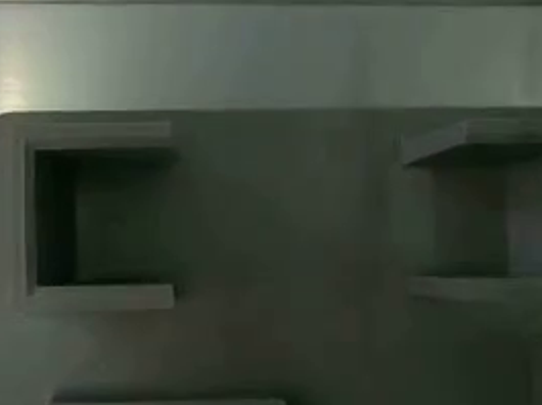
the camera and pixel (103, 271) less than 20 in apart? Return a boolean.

true

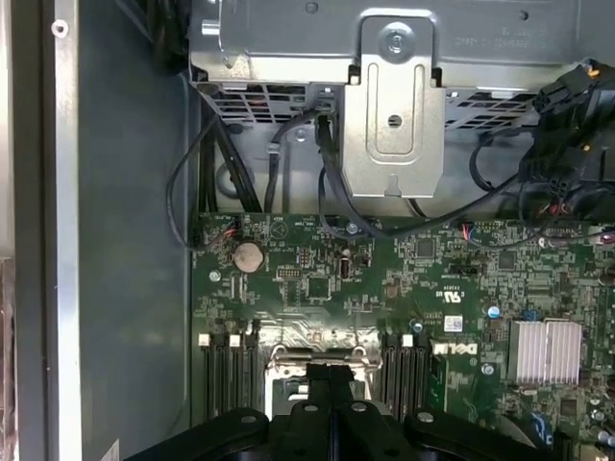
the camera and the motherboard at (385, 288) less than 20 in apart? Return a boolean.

true

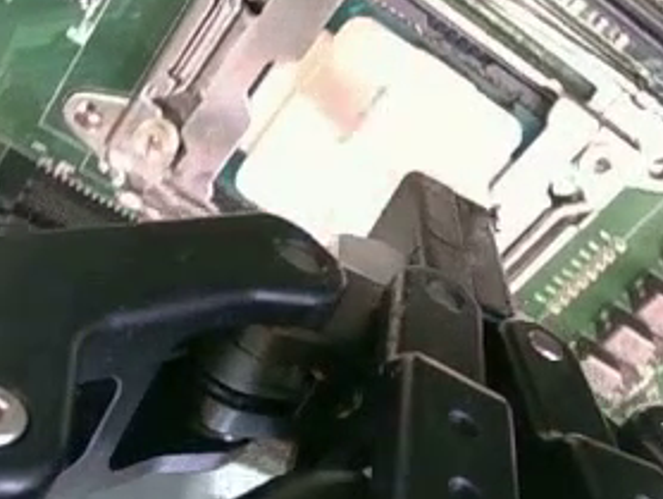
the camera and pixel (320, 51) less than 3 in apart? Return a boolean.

false

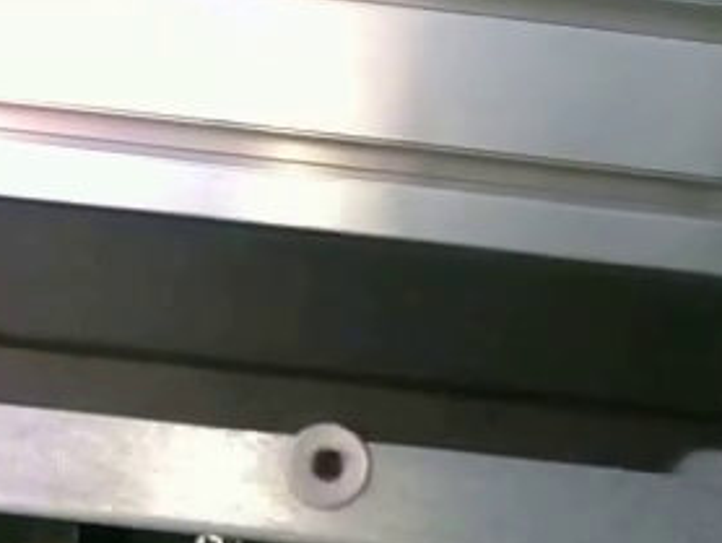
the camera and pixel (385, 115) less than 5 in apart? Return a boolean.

false

